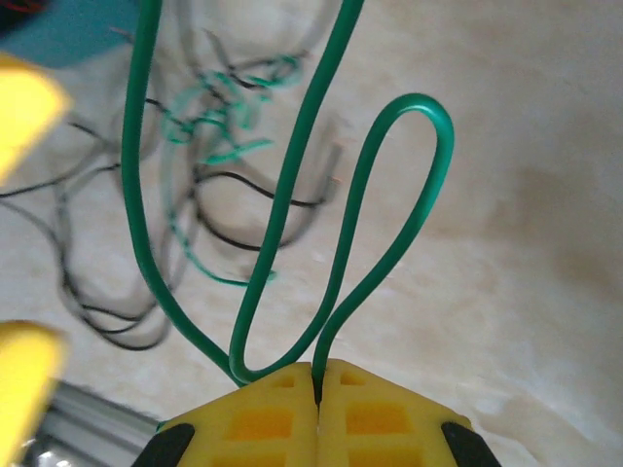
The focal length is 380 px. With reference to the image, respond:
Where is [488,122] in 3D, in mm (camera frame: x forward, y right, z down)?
(184, 85, -56)

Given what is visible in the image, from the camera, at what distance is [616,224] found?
0.163 metres

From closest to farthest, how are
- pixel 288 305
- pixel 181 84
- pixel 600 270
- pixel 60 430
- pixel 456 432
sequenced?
1. pixel 456 432
2. pixel 600 270
3. pixel 288 305
4. pixel 181 84
5. pixel 60 430

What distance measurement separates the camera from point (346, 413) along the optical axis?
0.068m

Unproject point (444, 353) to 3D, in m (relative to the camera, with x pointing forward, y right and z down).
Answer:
(0.198, 0.069, 0.060)

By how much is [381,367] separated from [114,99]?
0.925ft

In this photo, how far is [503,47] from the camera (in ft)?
0.587

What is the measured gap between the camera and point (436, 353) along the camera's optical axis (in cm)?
20.0

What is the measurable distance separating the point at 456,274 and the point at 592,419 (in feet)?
0.280

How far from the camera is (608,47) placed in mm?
161

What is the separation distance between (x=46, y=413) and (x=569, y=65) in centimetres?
48.8

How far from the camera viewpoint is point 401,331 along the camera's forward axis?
208 millimetres

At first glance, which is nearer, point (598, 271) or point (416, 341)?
point (598, 271)

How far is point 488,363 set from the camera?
18.8 centimetres

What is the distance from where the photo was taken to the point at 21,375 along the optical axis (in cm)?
8.1

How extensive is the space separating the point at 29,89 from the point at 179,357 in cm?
20.5

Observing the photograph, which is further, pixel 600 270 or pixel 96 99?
pixel 96 99
